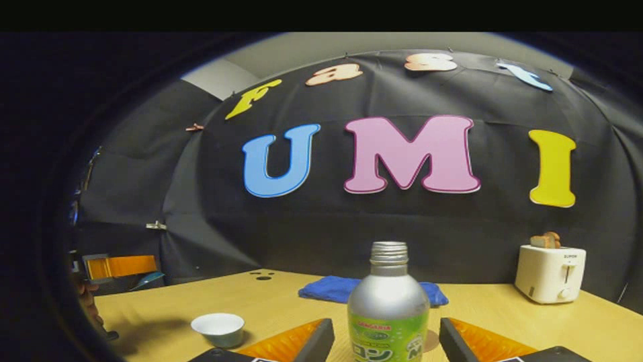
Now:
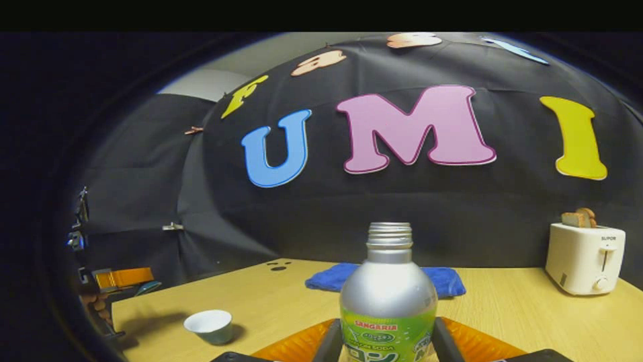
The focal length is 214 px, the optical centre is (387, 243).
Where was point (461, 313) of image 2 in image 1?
hidden
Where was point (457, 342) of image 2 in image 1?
on the gripper
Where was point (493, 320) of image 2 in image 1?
hidden
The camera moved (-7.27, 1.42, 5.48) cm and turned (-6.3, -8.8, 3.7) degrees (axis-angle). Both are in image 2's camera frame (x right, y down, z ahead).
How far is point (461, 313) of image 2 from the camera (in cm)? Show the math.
In image 1: hidden, so can't triangulate
Depth by eye ≈ 32.5 cm
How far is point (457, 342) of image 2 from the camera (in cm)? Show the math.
In image 1: it moves with the camera, so can't triangulate
Depth by eye ≈ 11.0 cm
